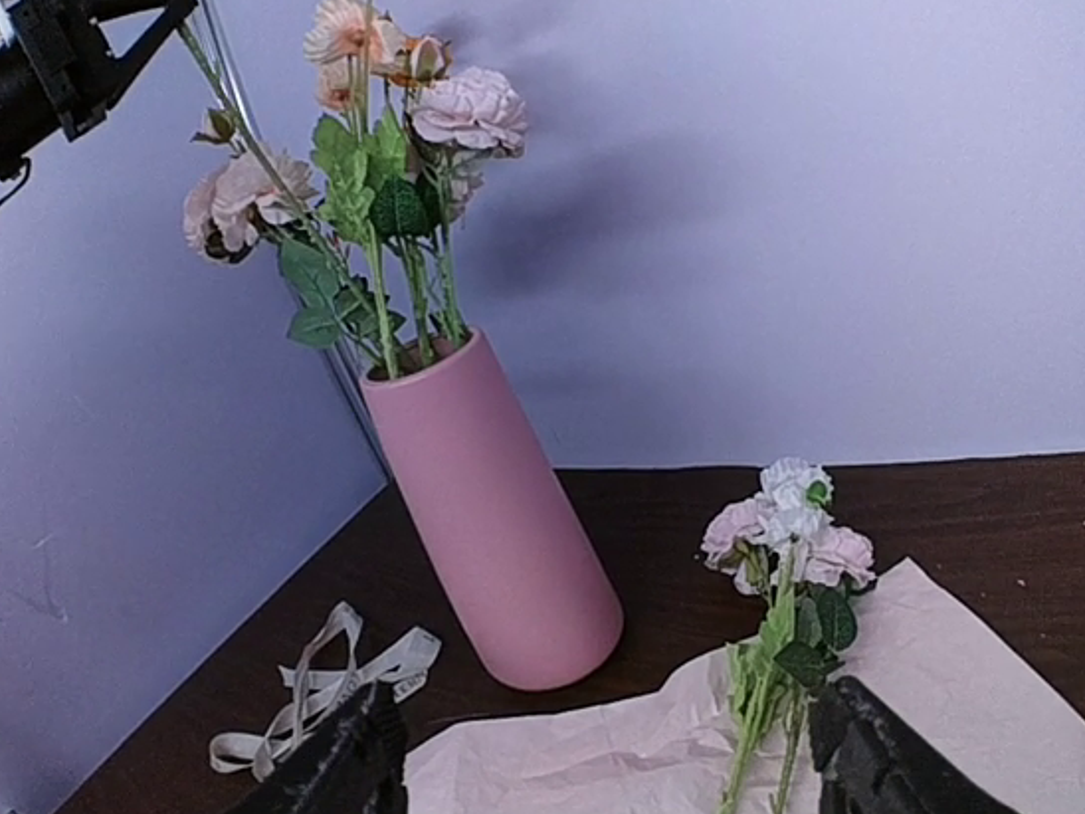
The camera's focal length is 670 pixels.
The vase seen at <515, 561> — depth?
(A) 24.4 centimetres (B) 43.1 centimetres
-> (B) 43.1 centimetres
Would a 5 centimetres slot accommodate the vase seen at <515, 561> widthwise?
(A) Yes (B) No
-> (B) No
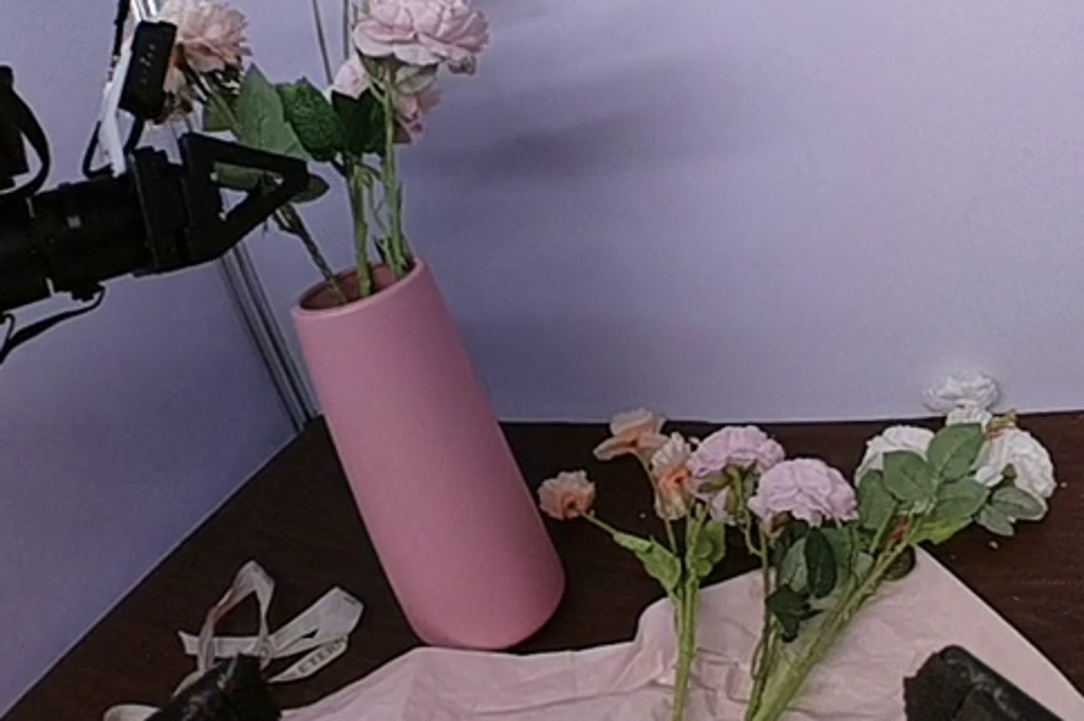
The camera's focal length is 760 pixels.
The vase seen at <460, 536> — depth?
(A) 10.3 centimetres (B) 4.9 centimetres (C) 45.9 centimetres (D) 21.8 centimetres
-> (C) 45.9 centimetres
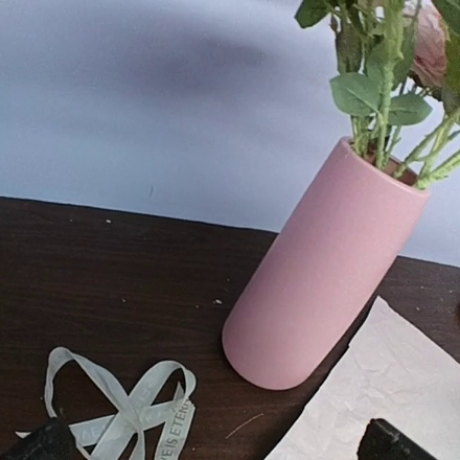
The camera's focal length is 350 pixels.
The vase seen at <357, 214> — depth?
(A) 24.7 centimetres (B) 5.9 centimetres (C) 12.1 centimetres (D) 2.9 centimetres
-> (A) 24.7 centimetres
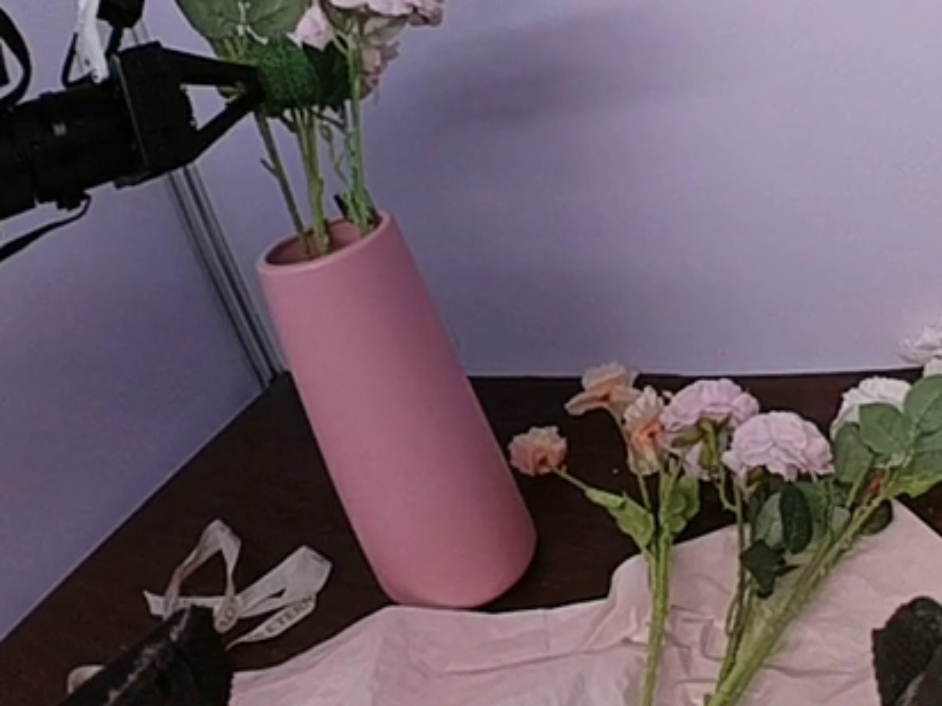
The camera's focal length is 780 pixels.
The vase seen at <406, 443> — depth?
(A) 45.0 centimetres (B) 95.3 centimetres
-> (A) 45.0 centimetres
